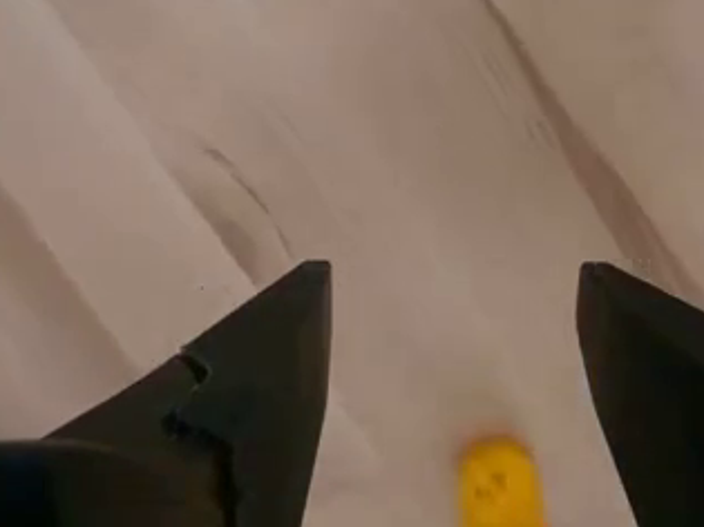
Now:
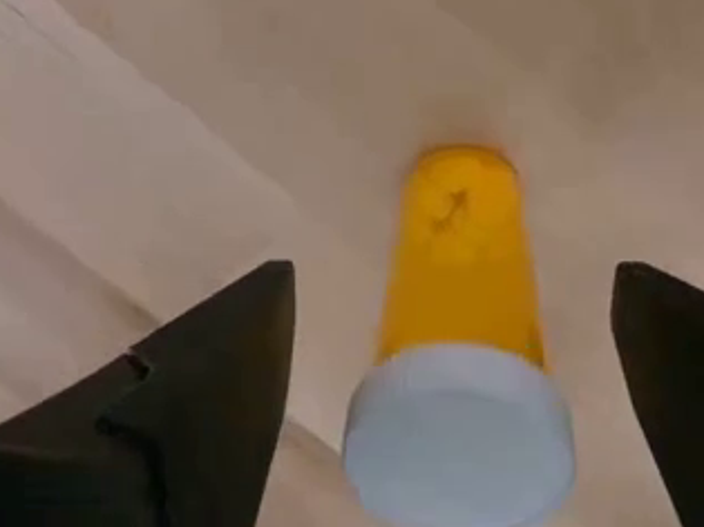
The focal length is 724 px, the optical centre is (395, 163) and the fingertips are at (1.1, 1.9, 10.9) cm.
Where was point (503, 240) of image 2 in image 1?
[536, 510]
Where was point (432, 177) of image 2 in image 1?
[479, 462]
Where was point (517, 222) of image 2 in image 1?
[538, 498]
